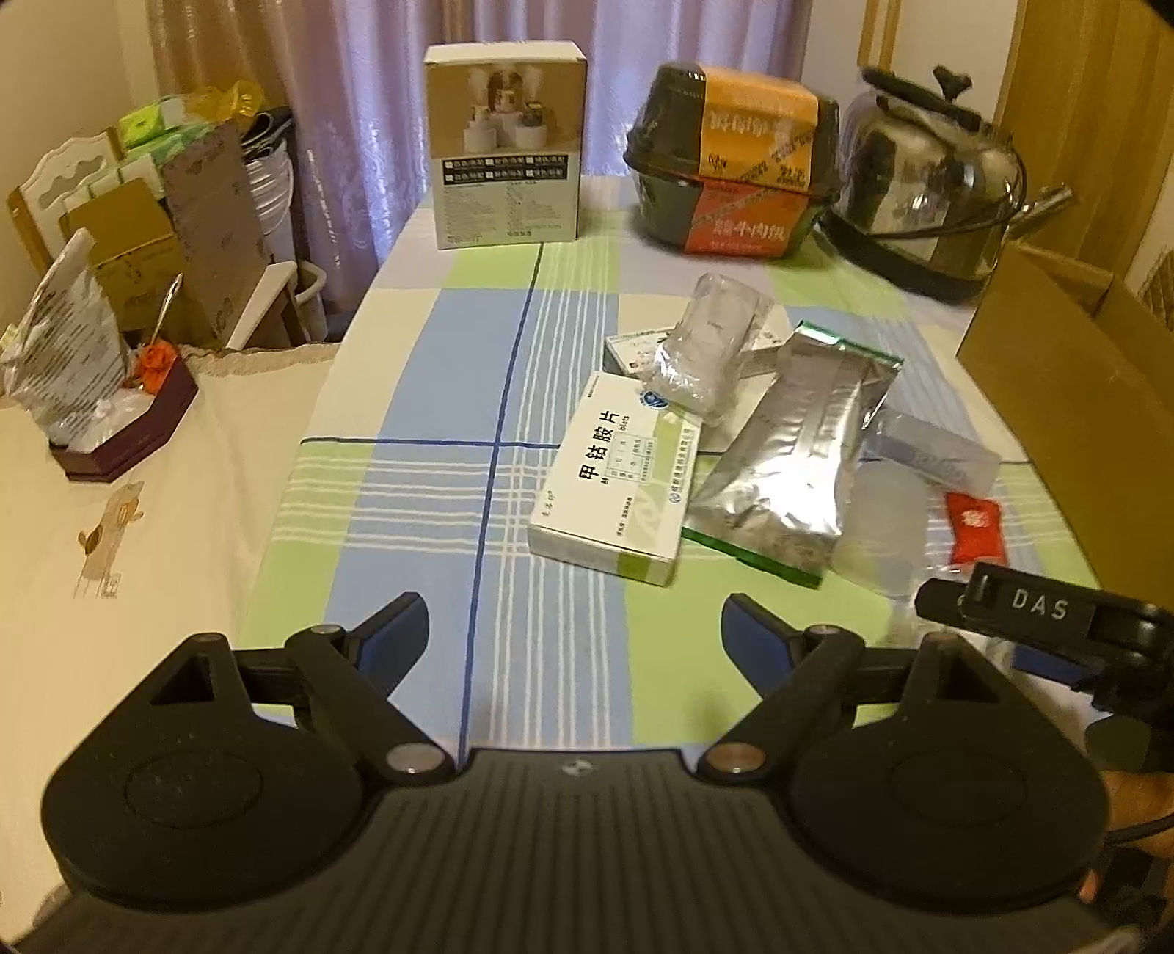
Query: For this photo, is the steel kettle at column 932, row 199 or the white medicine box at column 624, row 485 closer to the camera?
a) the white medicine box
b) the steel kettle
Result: a
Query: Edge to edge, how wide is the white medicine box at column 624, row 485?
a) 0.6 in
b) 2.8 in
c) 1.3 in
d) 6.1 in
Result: b
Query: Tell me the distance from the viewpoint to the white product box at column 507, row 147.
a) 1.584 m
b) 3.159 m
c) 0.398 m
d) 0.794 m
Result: c
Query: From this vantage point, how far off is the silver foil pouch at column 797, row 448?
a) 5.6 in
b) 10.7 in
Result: b
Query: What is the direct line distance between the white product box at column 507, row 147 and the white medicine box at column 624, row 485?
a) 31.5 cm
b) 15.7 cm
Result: a
